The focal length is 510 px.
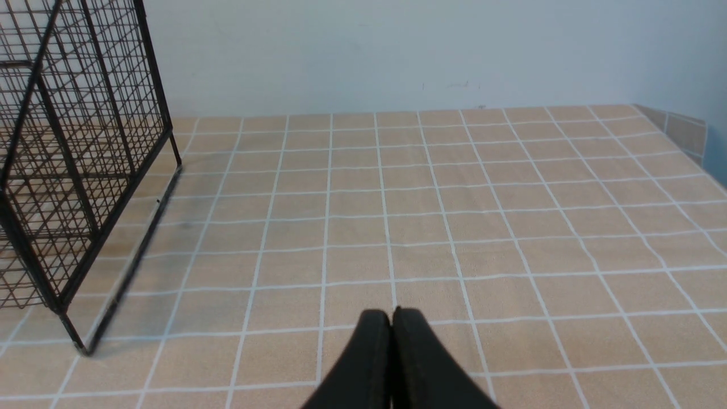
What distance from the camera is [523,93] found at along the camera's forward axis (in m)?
0.645

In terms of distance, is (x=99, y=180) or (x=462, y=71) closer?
(x=99, y=180)

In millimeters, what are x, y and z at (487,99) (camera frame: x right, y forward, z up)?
(142, 647, 144)

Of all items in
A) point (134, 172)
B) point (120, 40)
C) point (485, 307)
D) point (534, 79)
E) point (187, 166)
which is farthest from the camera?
point (534, 79)

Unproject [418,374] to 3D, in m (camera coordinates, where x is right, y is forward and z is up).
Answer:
(0.007, 0.085, -0.026)

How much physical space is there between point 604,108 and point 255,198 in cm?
44.1

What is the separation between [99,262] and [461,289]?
0.297 metres

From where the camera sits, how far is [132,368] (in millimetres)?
343

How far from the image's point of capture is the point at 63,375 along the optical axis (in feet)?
1.113

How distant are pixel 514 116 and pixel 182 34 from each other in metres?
0.398

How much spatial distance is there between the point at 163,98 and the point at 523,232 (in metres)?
0.362

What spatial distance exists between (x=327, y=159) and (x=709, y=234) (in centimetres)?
36.5

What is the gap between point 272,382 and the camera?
1.083 ft

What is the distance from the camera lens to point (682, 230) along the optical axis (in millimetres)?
446

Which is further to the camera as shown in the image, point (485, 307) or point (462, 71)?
point (462, 71)

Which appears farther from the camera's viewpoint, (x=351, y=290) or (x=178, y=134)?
(x=178, y=134)

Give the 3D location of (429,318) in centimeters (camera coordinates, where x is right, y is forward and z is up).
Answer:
(3.9, 37.0, -7.5)

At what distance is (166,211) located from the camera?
0.489 meters

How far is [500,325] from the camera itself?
1.193 ft

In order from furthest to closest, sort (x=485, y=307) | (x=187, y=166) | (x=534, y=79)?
(x=534, y=79)
(x=187, y=166)
(x=485, y=307)

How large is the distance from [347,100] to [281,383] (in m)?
0.396

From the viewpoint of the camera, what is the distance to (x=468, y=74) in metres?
0.626

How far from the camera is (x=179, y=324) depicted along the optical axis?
373 millimetres
